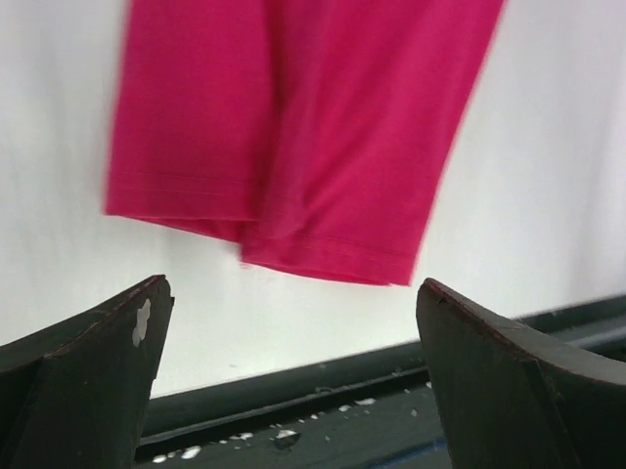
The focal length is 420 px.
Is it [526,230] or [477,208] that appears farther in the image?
[526,230]

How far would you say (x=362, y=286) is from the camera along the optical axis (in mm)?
279

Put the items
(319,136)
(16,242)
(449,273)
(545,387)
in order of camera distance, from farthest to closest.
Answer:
(449,273) > (319,136) > (16,242) > (545,387)

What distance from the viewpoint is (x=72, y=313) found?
202mm

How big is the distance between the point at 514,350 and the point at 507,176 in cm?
25.4

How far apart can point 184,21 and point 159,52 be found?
0.017 meters

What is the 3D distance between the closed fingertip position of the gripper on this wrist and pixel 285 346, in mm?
126

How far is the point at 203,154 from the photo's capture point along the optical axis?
0.202 metres

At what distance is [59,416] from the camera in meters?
0.078

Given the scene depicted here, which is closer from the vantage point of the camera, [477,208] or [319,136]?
[319,136]

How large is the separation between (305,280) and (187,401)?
0.100 m

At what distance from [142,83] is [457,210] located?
21.6cm

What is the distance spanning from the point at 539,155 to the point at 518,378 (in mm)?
283

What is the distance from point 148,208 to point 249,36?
95 millimetres

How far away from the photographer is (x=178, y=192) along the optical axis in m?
0.200

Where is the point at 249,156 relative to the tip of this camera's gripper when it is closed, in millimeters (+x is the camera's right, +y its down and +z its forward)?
(-23, -58, 61)

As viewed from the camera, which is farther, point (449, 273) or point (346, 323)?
point (449, 273)

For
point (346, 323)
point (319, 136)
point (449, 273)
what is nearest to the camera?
point (319, 136)

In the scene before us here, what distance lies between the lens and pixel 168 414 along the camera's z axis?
24.1 cm

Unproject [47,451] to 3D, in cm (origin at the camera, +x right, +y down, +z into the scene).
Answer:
(-4.9, 4.0, 7.4)

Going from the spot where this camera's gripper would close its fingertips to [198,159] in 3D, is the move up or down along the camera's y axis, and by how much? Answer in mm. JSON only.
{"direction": "up", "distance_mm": 55}

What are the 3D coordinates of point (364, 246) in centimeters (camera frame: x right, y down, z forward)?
(3.1, 0.8, 26.4)

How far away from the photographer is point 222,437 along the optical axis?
263 millimetres

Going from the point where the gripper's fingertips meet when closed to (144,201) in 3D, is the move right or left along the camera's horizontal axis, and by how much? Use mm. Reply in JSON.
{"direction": "left", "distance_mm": 71}

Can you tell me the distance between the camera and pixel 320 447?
0.299 metres

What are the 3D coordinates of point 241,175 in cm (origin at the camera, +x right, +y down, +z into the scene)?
(-3.6, -3.0, 21.0)

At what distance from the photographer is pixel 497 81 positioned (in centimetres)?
28.4
